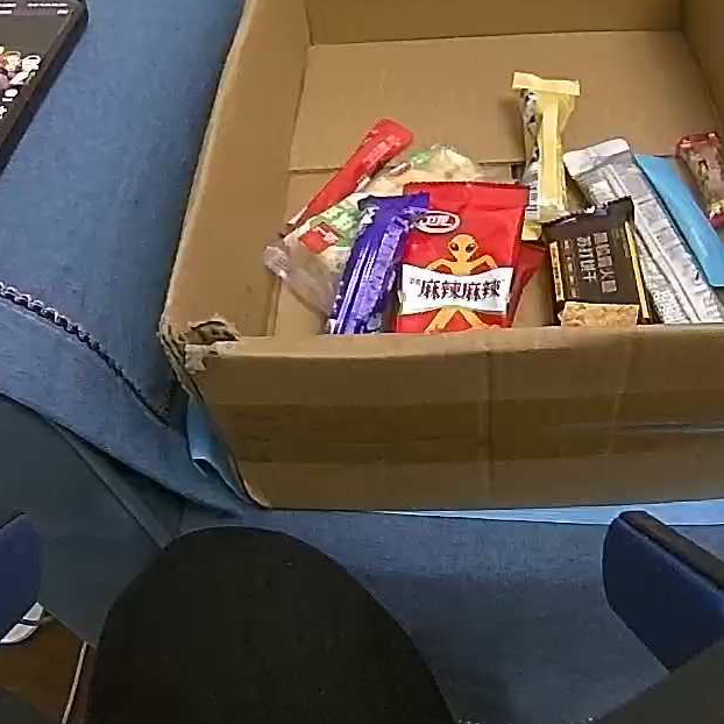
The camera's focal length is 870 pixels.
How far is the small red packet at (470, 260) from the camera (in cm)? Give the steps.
Actual size ~ 5.6 cm
Endpoints: (403, 253), (518, 265)
Size in the image = sqrt((518 - 403)**2 + (265 - 253)**2) = 116 px
Depth = focal length * actual size / size in the image = 870 * 5.6 / 116 = 42.0 cm
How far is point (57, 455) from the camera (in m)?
0.351
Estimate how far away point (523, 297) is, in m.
0.425
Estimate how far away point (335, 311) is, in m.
0.400
